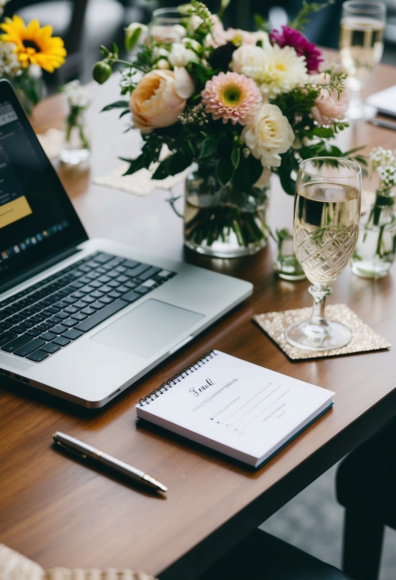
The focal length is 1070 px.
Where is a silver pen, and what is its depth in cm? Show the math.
Location: (105, 460)
Opposite edges: (52, 435), (167, 489)
Apparent size = sqrt((167 - 52)**2 + (489 - 435)**2) = 127 px
True size ~ 11.2 cm
Distance = focal length * true size / apparent size = 1070 * 11.2 / 127 = 94.4 cm
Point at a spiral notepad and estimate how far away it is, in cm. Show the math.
Location: (235, 406)
Opposite edges: (139, 400), (324, 411)
Apparent size = sqrt((324 - 139)**2 + (411 - 400)**2) = 185 px
True size ~ 17.3 cm
Distance = focal length * true size / apparent size = 1070 * 17.3 / 185 = 100.1 cm
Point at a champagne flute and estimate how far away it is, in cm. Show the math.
Location: (325, 241)
Opposite edges: (315, 348), (331, 157)
Apparent size = sqrt((331 - 315)**2 + (348 - 157)**2) = 192 px
True size ~ 19.3 cm
Distance = focal length * true size / apparent size = 1070 * 19.3 / 192 = 107.6 cm
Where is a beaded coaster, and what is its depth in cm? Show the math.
Location: (331, 313)
Opposite edges: (253, 319), (388, 342)
Apparent size = sqrt((388 - 253)**2 + (342 - 319)**2) = 137 px
True size ~ 14.5 cm
Distance = focal length * true size / apparent size = 1070 * 14.5 / 137 = 113.2 cm
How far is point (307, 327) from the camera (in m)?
1.133
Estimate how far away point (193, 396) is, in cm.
101.7
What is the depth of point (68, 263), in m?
1.227
